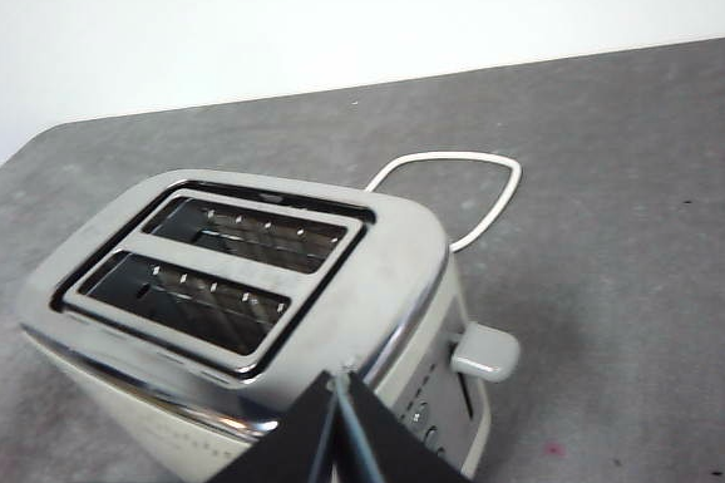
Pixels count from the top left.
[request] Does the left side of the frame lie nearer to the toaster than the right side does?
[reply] yes
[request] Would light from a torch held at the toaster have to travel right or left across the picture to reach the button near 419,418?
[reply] right
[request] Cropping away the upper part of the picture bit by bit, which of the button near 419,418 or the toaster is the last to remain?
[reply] the button
